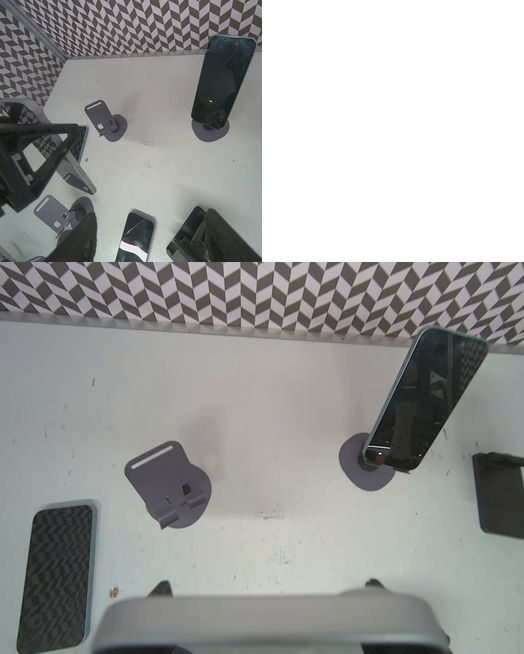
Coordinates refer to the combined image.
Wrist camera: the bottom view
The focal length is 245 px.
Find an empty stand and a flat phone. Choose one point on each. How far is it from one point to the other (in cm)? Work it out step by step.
Empty stand: pixel (164, 480), depth ≈ 25.5 cm
Flat phone: pixel (55, 576), depth ≈ 29.1 cm
Offset across the image ≈ 18.0 cm
Depth offset = 29.1 - 25.5 = 3.6 cm
Distance = √(offset across the image² + depth offset²) = √(18.0² + 3.6²) = 18.4 cm
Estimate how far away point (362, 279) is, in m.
0.385
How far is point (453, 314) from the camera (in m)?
0.438
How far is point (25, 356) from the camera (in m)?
0.389
